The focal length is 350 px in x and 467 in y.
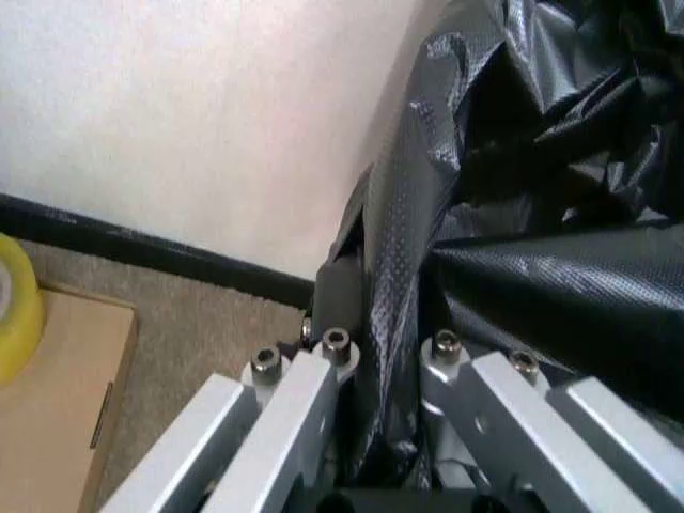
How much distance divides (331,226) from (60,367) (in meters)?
0.316

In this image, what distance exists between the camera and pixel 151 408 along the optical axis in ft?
1.355

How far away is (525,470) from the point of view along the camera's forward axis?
6.5cm

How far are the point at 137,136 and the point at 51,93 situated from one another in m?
0.074

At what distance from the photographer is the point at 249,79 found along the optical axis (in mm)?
332

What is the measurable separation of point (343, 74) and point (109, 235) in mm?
333

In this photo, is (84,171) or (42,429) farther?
(84,171)

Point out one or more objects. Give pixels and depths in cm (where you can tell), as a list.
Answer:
- bag [390,267]
- cardboard box [53,395]: 33.2 cm

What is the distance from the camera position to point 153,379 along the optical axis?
427 millimetres

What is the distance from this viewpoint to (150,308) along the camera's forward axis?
1.513 feet

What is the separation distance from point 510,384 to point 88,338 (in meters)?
0.422

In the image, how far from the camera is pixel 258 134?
1.208ft

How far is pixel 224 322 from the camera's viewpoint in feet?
1.633

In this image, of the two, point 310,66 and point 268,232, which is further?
point 268,232

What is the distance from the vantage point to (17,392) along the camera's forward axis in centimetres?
32.1

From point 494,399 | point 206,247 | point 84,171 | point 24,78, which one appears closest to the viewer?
point 494,399

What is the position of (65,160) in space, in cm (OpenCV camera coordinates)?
(-29.8, -8.1, 37.3)

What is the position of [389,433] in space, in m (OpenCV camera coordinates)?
(0.013, 0.033, 0.089)
